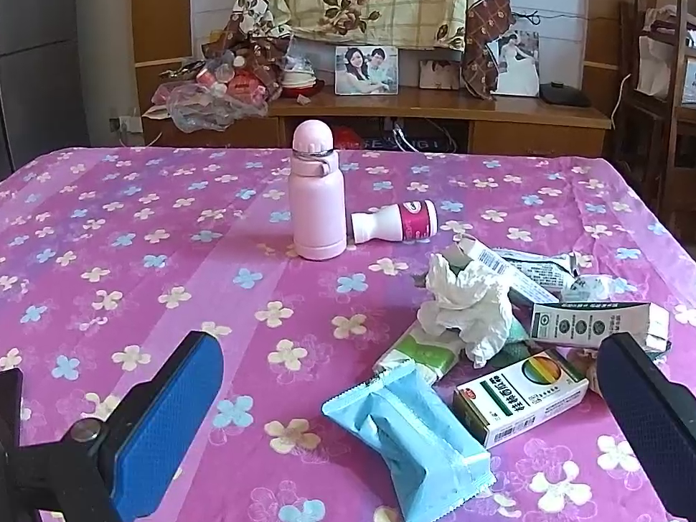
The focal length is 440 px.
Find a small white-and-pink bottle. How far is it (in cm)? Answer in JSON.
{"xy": [397, 222], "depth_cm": 56.6}
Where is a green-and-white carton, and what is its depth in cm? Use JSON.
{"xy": [522, 395], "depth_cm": 31.4}
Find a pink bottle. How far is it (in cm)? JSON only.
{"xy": [318, 201], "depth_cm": 50.9}
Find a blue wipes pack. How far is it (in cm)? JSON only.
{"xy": [407, 442], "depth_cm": 27.1}
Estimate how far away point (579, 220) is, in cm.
66.0
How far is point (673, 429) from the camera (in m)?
0.066
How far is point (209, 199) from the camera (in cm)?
69.8
